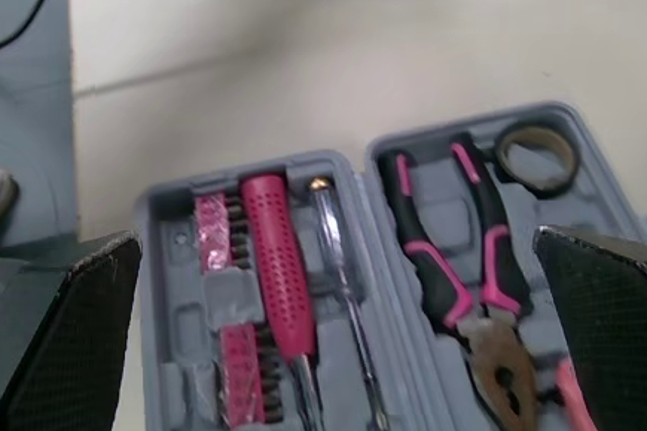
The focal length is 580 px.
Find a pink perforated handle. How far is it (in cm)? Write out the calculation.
Position in the image: (280, 266)
Opposite edges: (257, 271), (302, 262)
Apparent size = √((302 - 257)² + (271 - 262)²) = 46 px
Actual size ≈ 2.3 cm
Depth = focal length × actual size / apparent size = 580 × 2.3 / 46 = 29.0 cm
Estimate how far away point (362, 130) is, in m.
0.346
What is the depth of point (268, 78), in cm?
37.3
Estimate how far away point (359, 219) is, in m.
0.299
